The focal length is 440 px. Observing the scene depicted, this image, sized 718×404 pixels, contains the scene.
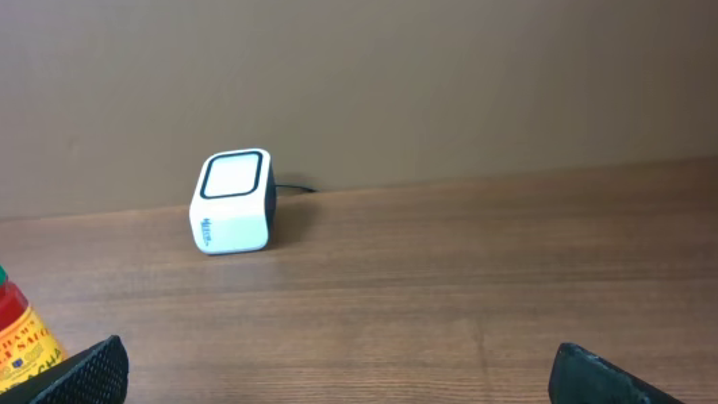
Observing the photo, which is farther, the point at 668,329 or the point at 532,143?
the point at 532,143

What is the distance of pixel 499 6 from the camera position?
0.530m

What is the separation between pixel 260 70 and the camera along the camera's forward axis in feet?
1.884

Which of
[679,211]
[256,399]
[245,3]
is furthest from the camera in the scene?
[245,3]

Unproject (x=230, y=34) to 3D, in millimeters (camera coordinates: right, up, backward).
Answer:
(-165, 215, -554)

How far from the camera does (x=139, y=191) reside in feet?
2.167

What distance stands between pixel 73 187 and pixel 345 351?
555 mm

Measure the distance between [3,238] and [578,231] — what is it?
0.780m

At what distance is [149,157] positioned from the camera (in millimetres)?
636

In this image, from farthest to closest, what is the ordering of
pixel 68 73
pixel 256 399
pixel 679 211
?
pixel 68 73
pixel 679 211
pixel 256 399

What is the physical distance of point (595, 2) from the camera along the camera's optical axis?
1.720ft

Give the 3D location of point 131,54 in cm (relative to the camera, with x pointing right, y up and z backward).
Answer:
(-30.4, 19.7, -57.0)

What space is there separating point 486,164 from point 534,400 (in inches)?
14.91

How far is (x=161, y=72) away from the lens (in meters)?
0.579

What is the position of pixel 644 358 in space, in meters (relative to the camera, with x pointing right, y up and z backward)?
(0.201, -0.111, -0.317)

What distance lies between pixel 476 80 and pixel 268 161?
28.6 cm

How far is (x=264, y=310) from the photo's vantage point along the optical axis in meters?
0.411

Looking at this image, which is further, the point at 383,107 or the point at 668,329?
the point at 383,107

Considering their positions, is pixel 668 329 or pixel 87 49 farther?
pixel 87 49

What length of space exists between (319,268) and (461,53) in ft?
1.052

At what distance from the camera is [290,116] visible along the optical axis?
600 mm

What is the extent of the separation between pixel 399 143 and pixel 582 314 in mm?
327

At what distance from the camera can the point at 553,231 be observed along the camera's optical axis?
1.574 ft
